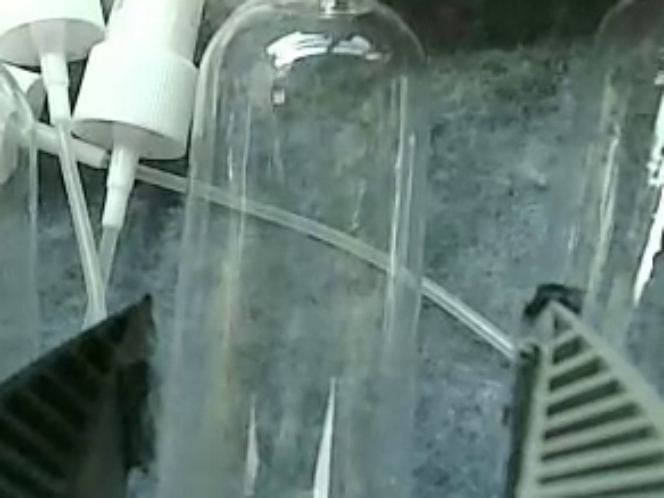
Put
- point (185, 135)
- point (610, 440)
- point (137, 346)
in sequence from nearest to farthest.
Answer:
point (610, 440) < point (137, 346) < point (185, 135)

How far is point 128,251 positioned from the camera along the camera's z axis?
0.204 m

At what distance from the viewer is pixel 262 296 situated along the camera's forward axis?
203 millimetres

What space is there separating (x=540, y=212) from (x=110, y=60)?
0.088 m

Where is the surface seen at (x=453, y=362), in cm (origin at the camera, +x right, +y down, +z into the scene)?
(2.3, 2.1, 20.2)

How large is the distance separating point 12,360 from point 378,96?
0.298 ft

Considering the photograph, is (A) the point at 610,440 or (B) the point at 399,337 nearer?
(A) the point at 610,440

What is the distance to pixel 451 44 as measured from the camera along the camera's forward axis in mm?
210

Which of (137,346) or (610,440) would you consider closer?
(610,440)

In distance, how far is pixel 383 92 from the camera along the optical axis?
209mm

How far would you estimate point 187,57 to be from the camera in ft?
0.641

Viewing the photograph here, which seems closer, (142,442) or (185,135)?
(142,442)

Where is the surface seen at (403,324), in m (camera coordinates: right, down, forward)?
(0.013, 0.014, 0.203)

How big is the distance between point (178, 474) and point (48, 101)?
0.252 feet

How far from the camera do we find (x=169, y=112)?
19.0 cm

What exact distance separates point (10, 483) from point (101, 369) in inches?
0.90

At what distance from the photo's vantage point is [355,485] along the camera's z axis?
0.198 metres

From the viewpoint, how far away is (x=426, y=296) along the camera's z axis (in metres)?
0.204

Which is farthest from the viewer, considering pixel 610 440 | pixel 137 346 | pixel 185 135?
pixel 185 135

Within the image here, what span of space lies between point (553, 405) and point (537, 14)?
0.122m

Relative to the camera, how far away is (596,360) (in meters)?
0.115

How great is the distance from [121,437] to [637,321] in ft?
0.376

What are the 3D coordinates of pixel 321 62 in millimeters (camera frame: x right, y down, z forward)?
(-2, -38, 210)
